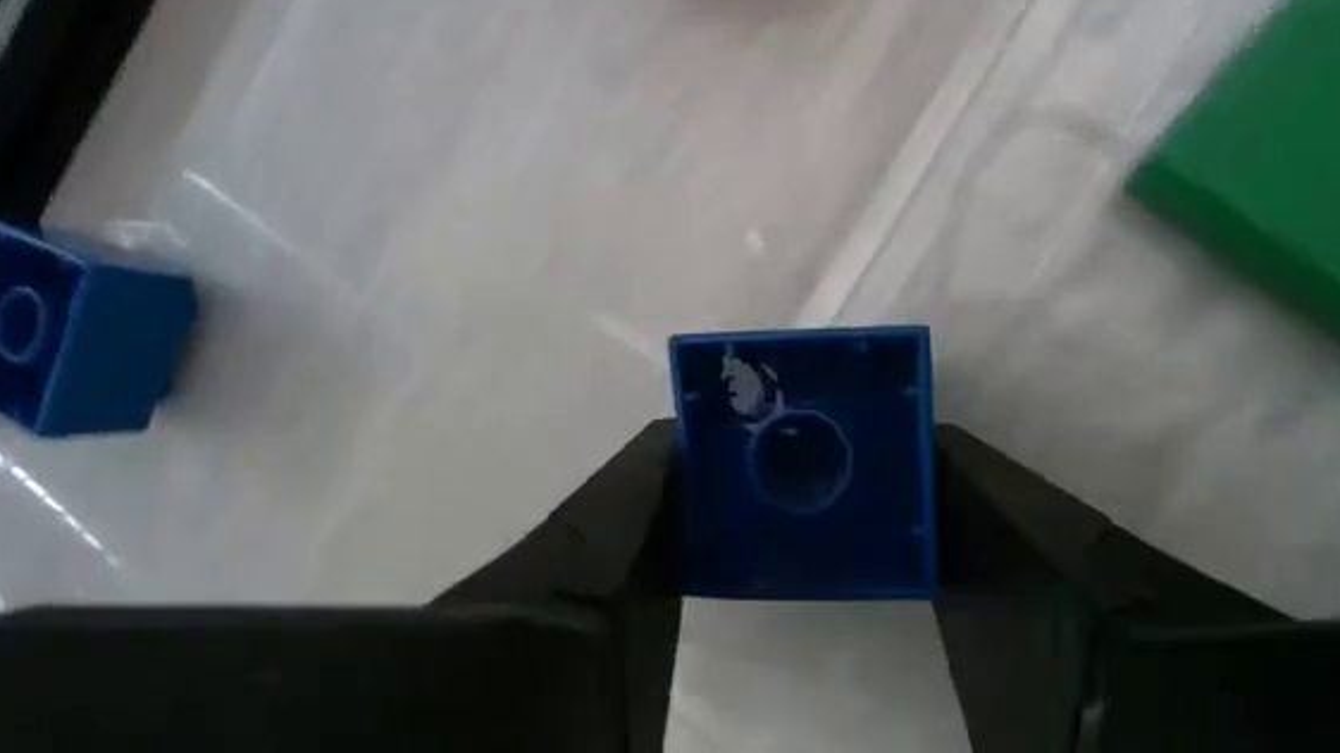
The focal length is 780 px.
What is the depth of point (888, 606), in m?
0.113
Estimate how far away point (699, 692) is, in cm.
12.0
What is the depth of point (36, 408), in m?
0.140
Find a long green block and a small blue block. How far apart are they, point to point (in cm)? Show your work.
Long green block: pixel (1303, 170), depth ≈ 8.8 cm
Small blue block: pixel (804, 403), depth ≈ 9.6 cm
Difference in the image plane ≈ 6.3 cm
Depth difference = 9.6 - 8.8 = 0.8 cm
Total distance = sqrt(difference in the image plane^2 + depth difference^2) = sqrt(6.3^2 + 0.8^2) = 6.4 cm
